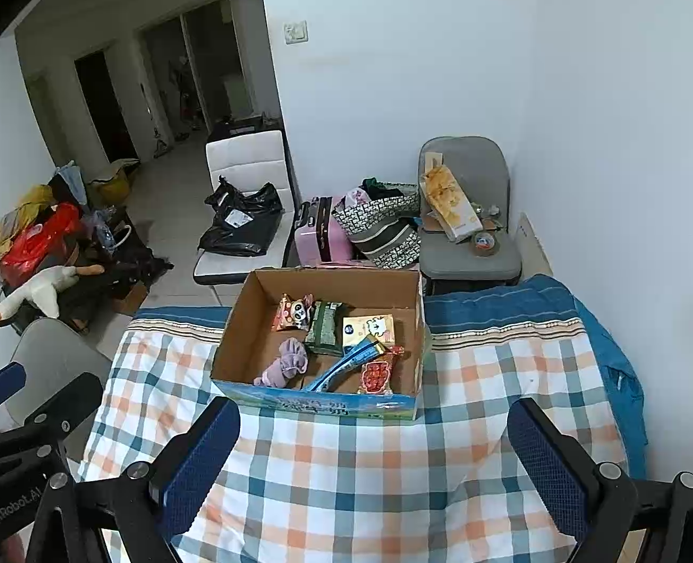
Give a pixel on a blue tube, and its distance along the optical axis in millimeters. <348, 362>, 543 millimeters
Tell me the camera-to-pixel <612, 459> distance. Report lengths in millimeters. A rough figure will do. approximately 359 millimeters
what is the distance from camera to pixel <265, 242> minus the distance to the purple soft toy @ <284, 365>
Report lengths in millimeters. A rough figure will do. approximately 805 millimeters
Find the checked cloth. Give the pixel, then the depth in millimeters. <364, 498>, 418 millimeters
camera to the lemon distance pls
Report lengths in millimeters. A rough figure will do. There isn't a lemon in this view.
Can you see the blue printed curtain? no
